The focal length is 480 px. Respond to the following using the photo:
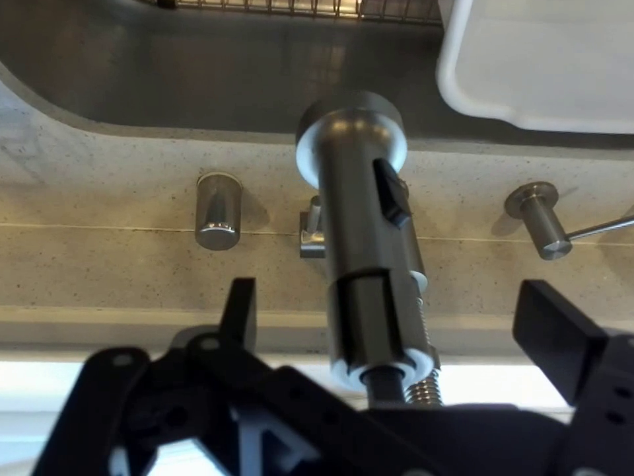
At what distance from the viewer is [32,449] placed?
18.60 inches

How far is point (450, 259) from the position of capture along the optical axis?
552 mm

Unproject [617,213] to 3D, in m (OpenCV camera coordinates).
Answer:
(0.332, -0.027, 0.555)

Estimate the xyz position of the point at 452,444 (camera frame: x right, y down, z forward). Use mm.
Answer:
(24, 37, 87)

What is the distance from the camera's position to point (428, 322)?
49.8cm

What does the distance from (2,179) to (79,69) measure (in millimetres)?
132

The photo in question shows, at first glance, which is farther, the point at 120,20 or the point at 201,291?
the point at 120,20

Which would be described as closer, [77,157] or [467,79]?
[77,157]

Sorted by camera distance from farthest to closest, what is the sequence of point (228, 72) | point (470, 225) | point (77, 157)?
point (470, 225)
point (228, 72)
point (77, 157)

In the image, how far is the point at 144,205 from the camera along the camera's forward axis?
499 millimetres

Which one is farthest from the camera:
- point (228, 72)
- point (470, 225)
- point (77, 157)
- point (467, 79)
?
point (470, 225)

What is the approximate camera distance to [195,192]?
489mm

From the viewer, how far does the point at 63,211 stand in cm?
49.9

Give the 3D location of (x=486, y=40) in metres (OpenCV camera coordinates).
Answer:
(0.183, -0.215, 0.538)

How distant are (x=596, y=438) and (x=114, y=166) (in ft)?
1.502

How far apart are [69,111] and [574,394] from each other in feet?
1.451

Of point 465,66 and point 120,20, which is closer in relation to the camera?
point 465,66

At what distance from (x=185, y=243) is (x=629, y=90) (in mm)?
485

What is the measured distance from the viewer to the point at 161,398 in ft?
0.361

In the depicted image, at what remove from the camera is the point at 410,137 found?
0.479 meters

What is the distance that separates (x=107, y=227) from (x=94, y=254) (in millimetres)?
37

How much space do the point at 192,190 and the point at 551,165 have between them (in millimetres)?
359

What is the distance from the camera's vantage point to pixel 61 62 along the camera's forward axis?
1.481ft
